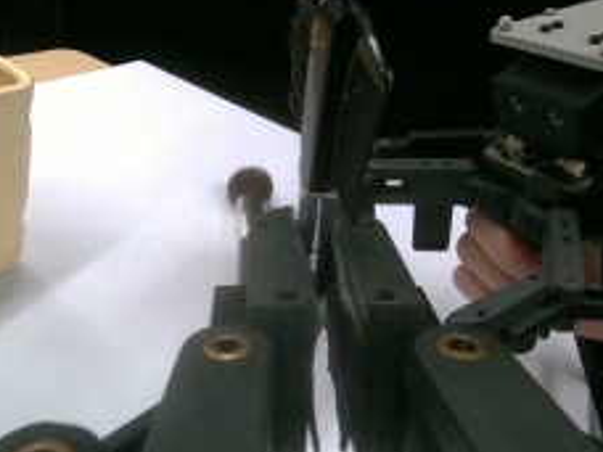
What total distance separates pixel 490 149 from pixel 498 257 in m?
0.050

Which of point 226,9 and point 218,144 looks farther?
point 226,9

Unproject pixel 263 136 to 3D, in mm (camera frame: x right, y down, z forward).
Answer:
(-38, -87, 552)

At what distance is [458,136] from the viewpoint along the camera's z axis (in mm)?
283

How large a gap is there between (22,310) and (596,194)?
10.53 inches

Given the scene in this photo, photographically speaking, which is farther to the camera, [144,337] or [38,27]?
[38,27]

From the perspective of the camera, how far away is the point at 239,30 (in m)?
1.105

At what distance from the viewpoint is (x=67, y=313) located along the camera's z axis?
0.287 metres

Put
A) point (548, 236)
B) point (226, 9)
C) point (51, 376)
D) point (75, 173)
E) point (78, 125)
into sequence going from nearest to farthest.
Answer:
point (548, 236)
point (51, 376)
point (75, 173)
point (78, 125)
point (226, 9)

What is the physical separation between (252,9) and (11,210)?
35.65 inches

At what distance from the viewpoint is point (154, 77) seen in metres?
0.594

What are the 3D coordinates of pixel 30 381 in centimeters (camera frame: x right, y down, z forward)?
(-12.1, 7.0, 24.6)

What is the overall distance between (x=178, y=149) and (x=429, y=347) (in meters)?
0.430

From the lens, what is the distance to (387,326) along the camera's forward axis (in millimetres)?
78

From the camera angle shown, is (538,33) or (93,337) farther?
(93,337)

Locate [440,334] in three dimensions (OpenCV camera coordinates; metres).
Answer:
(0.018, 0.014, 0.075)

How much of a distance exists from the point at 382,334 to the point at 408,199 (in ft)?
0.637

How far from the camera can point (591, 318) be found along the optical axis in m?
0.202

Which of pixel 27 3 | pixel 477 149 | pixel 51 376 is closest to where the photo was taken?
pixel 51 376

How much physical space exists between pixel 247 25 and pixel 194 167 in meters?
0.718

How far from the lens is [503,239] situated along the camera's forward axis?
26.8cm

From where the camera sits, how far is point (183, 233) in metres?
0.378

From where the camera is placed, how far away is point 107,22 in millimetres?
1284
